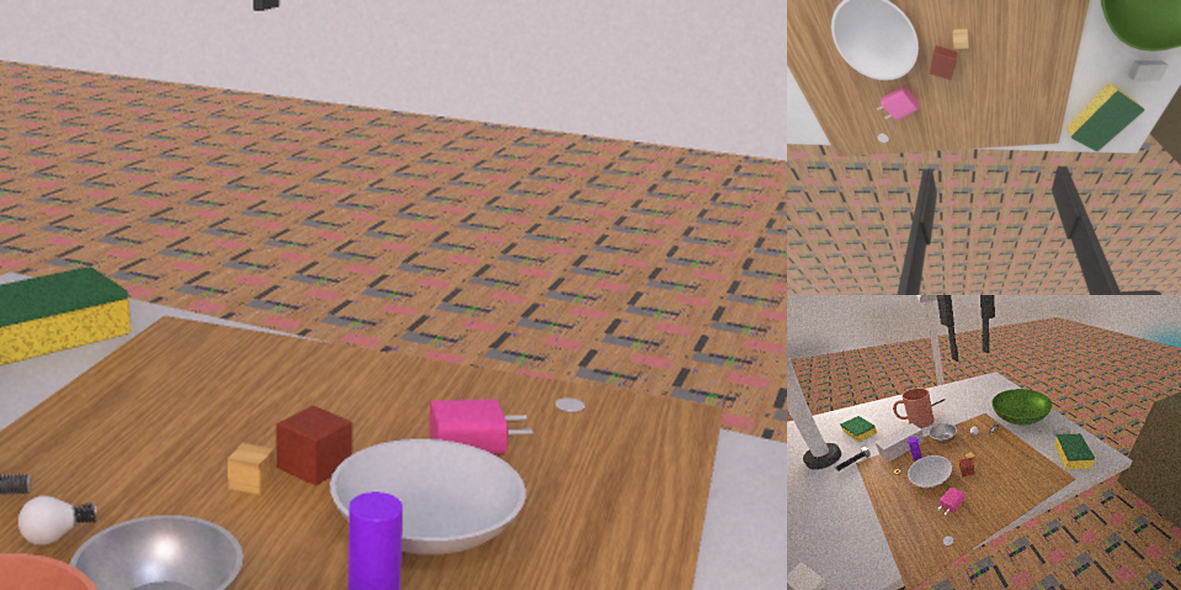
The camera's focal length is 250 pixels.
Tell me the distance between the camera and the block at x=1148, y=70. Use inches. Tell me briefly.
Estimated at 15.2 inches.
Tell me whether the cube at x=961, y=38 is closer to the camera than the charger at x=899, y=103. Reply YES or NO.
YES
So how far away from us is the bowl at x=875, y=38 in this picture? Use inches. Answer in a sentence.
I'd estimate 13.5 inches.
How far into the scene is the spot at pixel x=920, y=81, counting from the camera? Use inches. Tell me briefly.
15.4 inches, roughly.
I want to know how far the sponge at x=1104, y=118 is from the camera. Use inches. Tell me briefly.
Somewhere near 16.5 inches.
